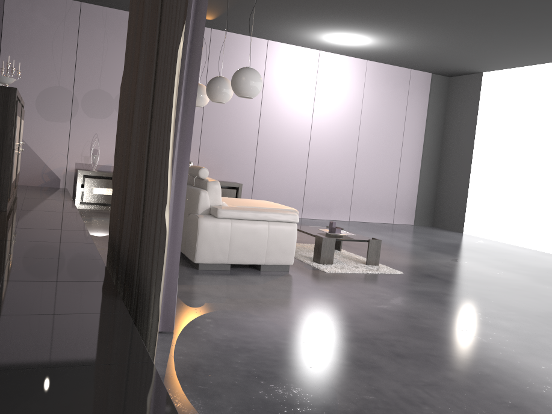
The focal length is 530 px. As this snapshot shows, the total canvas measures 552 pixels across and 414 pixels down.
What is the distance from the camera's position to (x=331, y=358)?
2.78 metres

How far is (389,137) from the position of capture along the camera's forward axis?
1013cm

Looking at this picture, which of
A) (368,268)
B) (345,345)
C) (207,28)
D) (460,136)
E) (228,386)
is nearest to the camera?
(228,386)

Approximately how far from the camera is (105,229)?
19.9 feet

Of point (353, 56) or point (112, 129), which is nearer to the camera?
point (112, 129)

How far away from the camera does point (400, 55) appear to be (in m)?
9.09

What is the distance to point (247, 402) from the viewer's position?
2.19m

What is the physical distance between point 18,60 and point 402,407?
23.8 ft

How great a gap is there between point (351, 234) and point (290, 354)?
9.93 feet

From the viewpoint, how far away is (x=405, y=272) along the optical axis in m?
5.44

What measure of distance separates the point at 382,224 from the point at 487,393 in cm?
758

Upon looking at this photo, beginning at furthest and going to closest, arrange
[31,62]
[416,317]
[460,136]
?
[460,136] → [31,62] → [416,317]

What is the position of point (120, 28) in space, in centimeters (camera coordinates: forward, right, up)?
(795, -235, 270)

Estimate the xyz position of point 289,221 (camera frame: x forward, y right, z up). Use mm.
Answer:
(4759, 123, -125)

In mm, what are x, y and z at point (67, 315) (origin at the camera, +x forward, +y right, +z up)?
(2092, -816, -422)

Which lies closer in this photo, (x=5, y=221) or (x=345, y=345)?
(x=345, y=345)

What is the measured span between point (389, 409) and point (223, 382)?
71 centimetres

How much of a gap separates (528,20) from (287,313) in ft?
16.8

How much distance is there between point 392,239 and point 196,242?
4.24m

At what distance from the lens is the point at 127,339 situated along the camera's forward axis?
6.26 ft

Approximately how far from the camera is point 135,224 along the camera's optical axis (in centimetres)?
311

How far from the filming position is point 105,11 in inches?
308

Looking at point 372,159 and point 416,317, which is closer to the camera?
point 416,317
